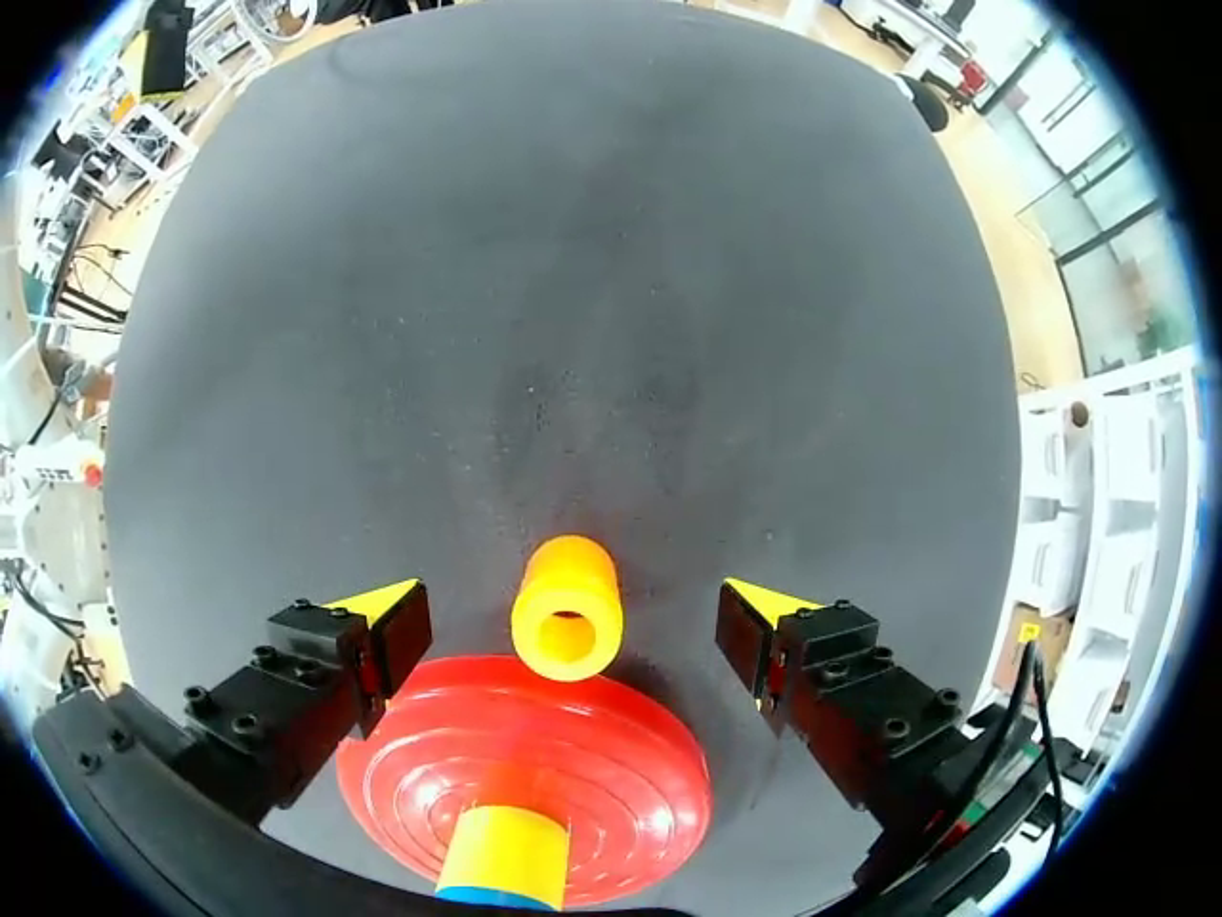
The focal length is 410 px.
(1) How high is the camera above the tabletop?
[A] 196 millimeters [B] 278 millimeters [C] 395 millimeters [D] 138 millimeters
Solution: [D] 138 millimeters
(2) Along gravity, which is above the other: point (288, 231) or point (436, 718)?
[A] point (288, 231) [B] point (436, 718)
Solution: [B] point (436, 718)
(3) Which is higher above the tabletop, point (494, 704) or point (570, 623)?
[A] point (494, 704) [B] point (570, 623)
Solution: [B] point (570, 623)
